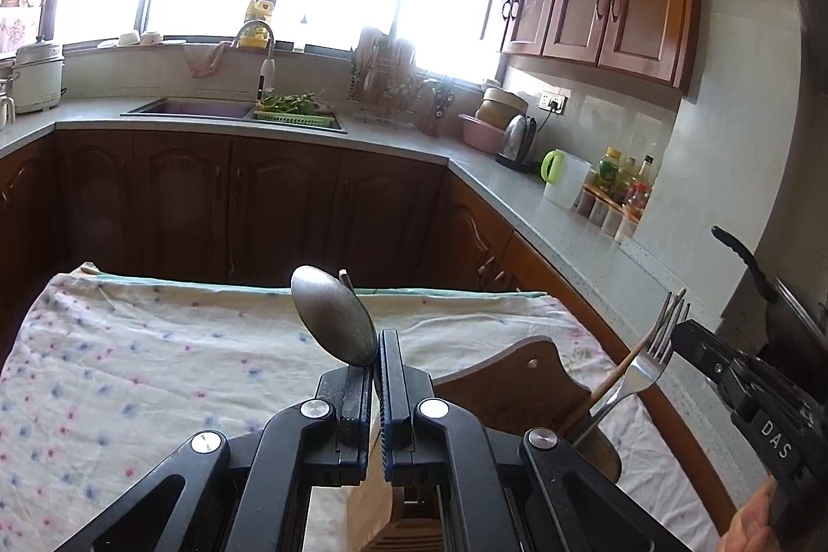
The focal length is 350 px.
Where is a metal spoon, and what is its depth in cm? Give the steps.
Location: (329, 308)
Endpoints: (307, 266), (362, 366)
Size in the image = sqrt((362 - 307)^2 + (366 - 266)^2) = 114 px
Physical size: about 3.4 cm
Depth = focal length * physical size / size in the image = 350 * 3.4 / 114 = 10.4 cm
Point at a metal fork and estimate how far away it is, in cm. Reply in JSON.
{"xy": [649, 364], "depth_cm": 16.0}
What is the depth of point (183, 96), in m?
1.343
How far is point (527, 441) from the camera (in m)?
0.064
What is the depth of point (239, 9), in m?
1.362
